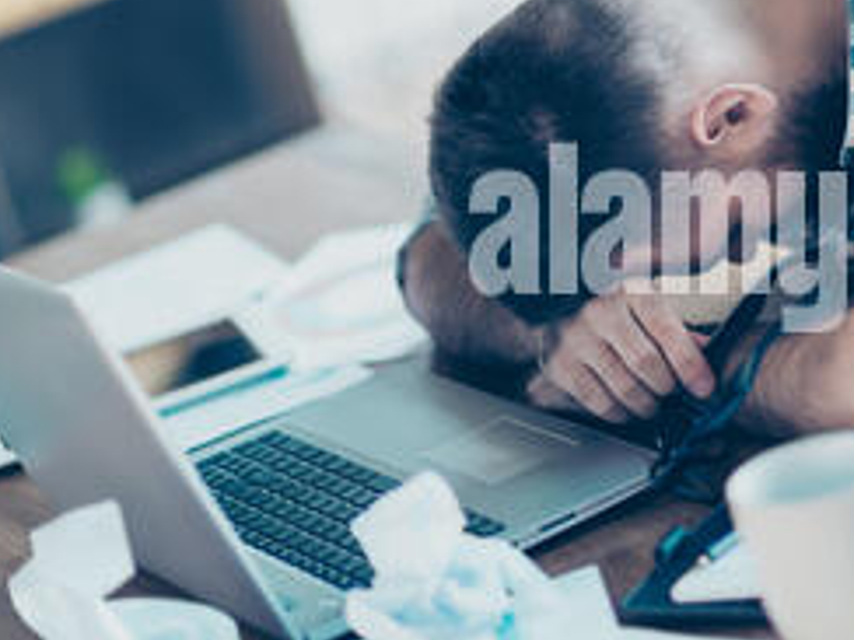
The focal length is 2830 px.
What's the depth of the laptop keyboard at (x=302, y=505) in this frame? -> Approximately 151.9 centimetres.
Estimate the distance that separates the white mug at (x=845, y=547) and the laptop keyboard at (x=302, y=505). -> Approximately 44.0 centimetres.
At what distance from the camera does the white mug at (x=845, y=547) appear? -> Approximately 116.9 centimetres.
